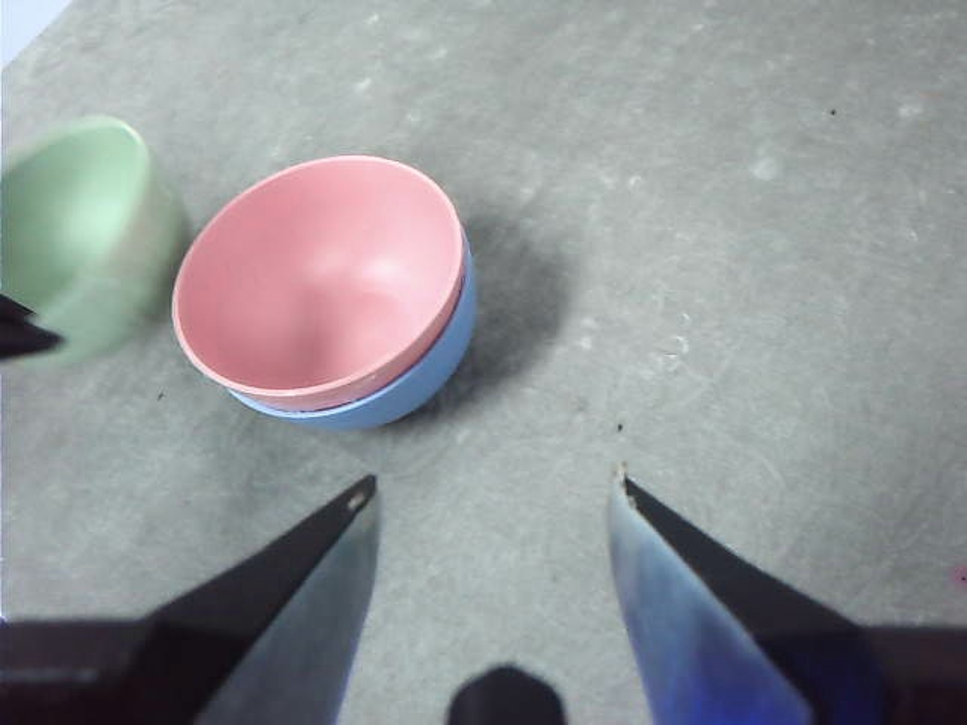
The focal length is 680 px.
Aligning the TCP with the blue bowl near (x=425, y=378) requires a shift to the left.
To reach the green bowl near (x=95, y=225), the hand has to go left.
Projected onto the approach axis, the distance from the fingertips to the green bowl near (x=95, y=225) comes to 35 cm.
The blue bowl near (x=425, y=378) has a depth from the camera of 33 cm.
